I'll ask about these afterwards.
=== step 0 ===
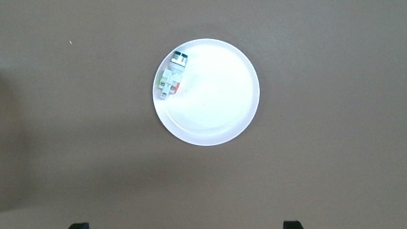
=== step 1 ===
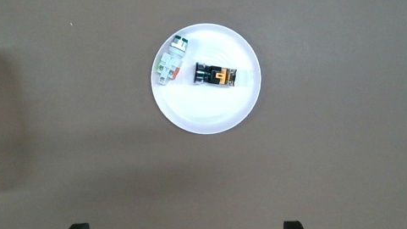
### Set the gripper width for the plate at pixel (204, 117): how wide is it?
185 mm.

